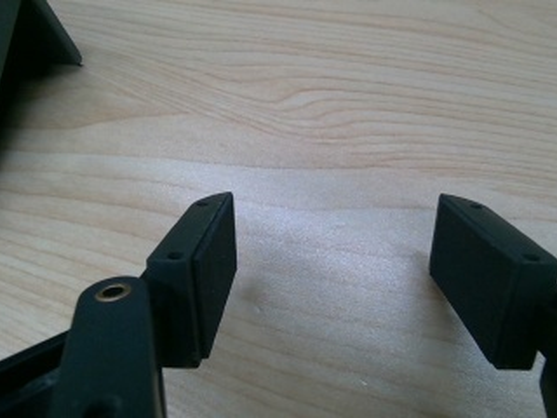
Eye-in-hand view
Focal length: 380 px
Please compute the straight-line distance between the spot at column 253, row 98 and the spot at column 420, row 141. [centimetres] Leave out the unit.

6.7

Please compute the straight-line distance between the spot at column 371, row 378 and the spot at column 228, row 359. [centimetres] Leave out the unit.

3.8

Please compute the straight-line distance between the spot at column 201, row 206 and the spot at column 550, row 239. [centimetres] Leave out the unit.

10.3

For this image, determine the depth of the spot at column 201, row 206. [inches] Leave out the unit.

3.5

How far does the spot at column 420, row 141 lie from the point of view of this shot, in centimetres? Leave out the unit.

13.2

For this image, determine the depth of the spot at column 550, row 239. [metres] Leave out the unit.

0.109

